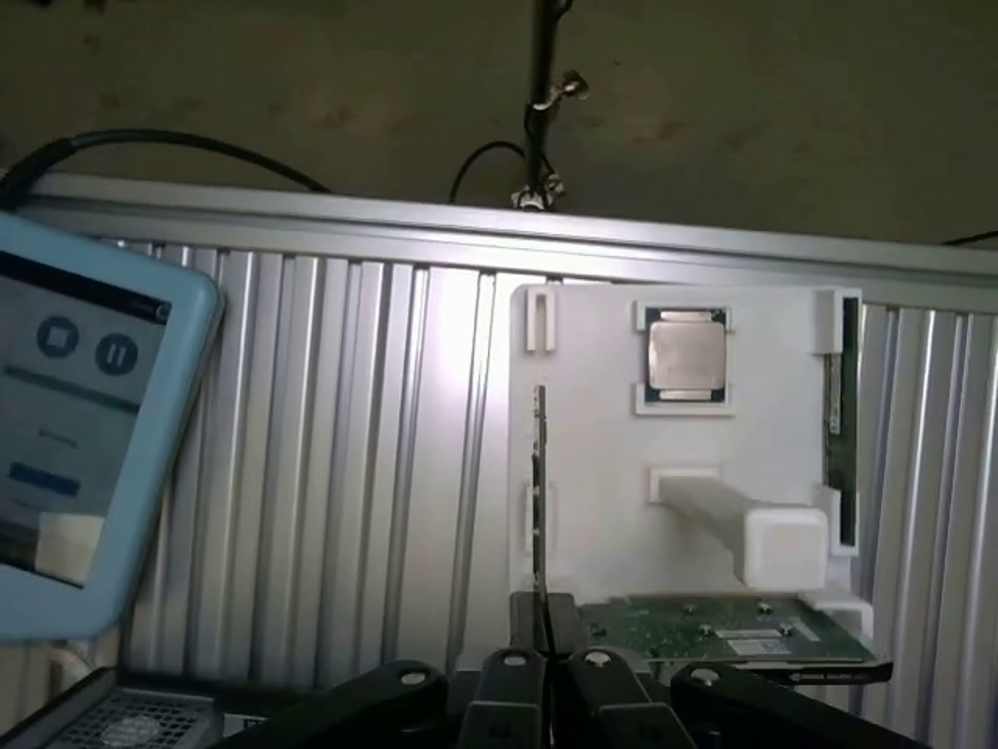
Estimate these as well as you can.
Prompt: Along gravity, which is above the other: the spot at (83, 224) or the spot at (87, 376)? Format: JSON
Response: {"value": "spot at (87, 376)"}

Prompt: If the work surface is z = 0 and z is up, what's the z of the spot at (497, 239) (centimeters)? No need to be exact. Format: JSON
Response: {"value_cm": 0}

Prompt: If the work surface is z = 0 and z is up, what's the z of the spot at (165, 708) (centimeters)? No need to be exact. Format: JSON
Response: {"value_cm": 2}

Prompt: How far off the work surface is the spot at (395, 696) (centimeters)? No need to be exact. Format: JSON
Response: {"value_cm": 27}

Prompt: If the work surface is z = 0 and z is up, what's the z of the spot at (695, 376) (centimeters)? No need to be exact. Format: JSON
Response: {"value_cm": 2}

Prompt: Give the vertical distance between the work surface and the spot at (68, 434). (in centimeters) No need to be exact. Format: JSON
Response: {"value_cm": 3}

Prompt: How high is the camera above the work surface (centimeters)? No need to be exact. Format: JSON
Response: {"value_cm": 36}

